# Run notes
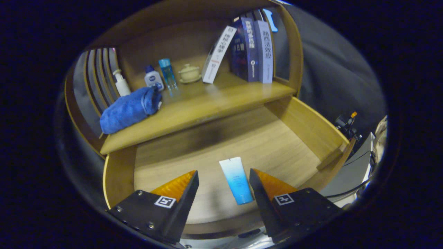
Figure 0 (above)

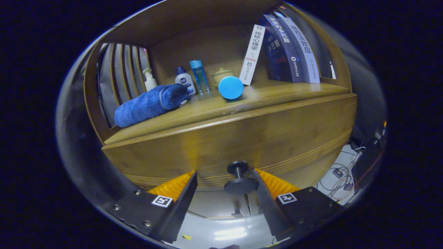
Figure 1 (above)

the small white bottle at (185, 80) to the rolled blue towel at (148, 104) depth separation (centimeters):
17.3
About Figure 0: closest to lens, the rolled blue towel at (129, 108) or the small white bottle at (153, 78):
rolled blue towel
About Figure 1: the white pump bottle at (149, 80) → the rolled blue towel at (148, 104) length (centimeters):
23.2
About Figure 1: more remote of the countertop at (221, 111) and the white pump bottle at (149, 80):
white pump bottle
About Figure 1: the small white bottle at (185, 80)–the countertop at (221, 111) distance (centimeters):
30.9
